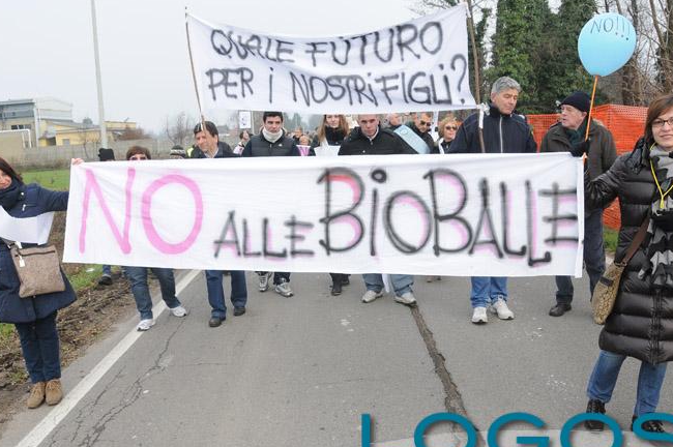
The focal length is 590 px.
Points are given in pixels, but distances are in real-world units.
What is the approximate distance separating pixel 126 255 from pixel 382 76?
8.25ft

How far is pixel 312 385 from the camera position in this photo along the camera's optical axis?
14.0ft

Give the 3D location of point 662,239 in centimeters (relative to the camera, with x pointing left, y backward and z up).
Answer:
(-172, -316, -8)

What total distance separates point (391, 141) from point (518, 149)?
4.21ft

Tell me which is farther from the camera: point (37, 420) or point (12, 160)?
point (12, 160)

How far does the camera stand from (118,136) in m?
72.8

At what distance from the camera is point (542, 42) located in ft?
115

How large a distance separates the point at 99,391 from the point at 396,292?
321 centimetres

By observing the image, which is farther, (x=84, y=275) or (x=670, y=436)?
(x=84, y=275)

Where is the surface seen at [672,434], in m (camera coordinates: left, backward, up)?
(-1.91, -3.41, -1.20)

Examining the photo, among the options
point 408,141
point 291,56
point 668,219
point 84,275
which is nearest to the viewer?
point 668,219

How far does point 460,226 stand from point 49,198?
2953mm

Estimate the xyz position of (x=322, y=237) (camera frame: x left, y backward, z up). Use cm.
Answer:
(10, -418, -10)

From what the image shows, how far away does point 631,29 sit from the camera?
4.31 m

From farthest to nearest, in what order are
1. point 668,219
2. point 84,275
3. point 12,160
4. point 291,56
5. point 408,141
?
1. point 12,160
2. point 84,275
3. point 408,141
4. point 291,56
5. point 668,219

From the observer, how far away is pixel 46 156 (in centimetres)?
5543

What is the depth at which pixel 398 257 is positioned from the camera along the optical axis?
413cm

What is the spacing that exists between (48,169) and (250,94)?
46900mm

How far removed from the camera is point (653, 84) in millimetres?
16362

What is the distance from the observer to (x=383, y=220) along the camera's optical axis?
413cm

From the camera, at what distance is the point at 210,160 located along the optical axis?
167 inches

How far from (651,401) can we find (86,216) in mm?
3964
